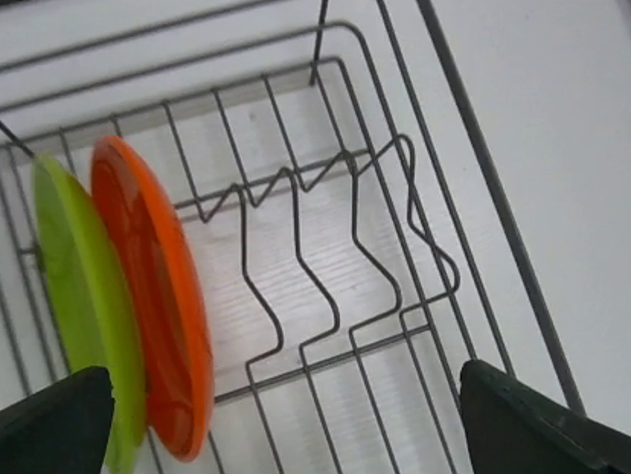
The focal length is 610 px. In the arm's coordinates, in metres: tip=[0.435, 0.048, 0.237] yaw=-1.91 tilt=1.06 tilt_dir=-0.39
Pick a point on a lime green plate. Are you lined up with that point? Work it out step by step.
Lime green plate: at (87, 290)
Spot straight below the gripper: (270, 396)
Error right in the picture ≈ -0.066 m
Error up in the picture ≈ 0.034 m
Picture right, in the arm's axes = (cos(yaw), sin(yaw)) = (cos(-1.91), sin(-1.91)) = (-0.333, -0.943)
Picture up, in the arm's axes = (-sin(yaw), cos(yaw)) = (0.943, -0.333)
Move = error right · picture right + error up · picture up = -0.066 · (-0.333, -0.943) + 0.034 · (0.943, -0.333) = (0.054, 0.051) m
Goal = tip + move = (0.435, 0.048) + (0.054, 0.051) = (0.489, 0.099) m
Distance to move = √(0.054² + 0.051²) = 0.074 m
Lined up (within 0.02 m)? 0.074 ≥ 0.02, so no
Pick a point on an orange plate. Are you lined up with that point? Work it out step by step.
Orange plate: at (136, 209)
Spot straight below the gripper: (270, 396)
Error right in the picture ≈ -0.052 m
Error up in the picture ≈ 0.067 m
Picture right, in the arm's axes = (cos(yaw), sin(yaw)) = (cos(-1.91), sin(-1.91)) = (-0.333, -0.943)
Picture up, in the arm's axes = (-sin(yaw), cos(yaw)) = (0.943, -0.333)
Move = error right · picture right + error up · picture up = -0.052 · (-0.333, -0.943) + 0.067 · (0.943, -0.333) = (0.080, 0.027) m
Goal = tip + move = (0.435, 0.048) + (0.080, 0.027) = (0.515, 0.075) m
Distance to move = √(0.080² + 0.027²) = 0.084 m
Lined up (within 0.02 m)? 0.084 ≥ 0.02, so no
